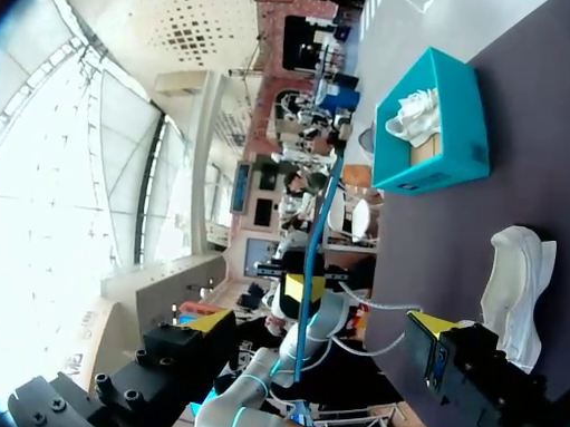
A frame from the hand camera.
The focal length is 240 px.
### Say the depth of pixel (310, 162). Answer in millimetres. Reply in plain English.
Seen from the camera, pixel (310, 162) lies at a depth of 5291 millimetres.

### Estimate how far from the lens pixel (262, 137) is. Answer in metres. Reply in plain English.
The camera sees pixel (262, 137) at a depth of 6.828 metres.

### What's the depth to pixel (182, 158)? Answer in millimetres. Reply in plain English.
From where the picture was taken, pixel (182, 158) is about 7263 millimetres away.

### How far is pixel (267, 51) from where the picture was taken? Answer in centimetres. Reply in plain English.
The camera is separated from pixel (267, 51) by 542.6 centimetres.

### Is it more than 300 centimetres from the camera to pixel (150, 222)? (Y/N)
Y

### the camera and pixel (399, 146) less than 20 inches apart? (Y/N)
N

